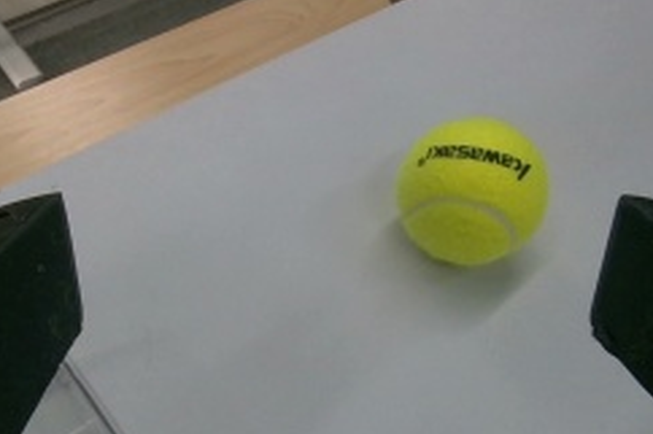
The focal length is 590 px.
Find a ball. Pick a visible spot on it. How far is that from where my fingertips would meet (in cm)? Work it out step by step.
Where the fingertips would meet: pixel (324, 246), depth ≈ 10.8 cm
Ball: pixel (473, 192), depth ≈ 23.7 cm
Forward = object depth - fingertip depth = 23.7 - 10.8 = 12.9 cm
Right of the fingertips ≈ 6.6 cm
Down from the fingertips ≈ -2.8 cm
Distance = √(forward² + right² + down²) = √(12.9² + 6.6² + (-2.8)²) = 14.8 cm
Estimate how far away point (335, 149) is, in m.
0.33
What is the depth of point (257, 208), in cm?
30.0
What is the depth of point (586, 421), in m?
0.24
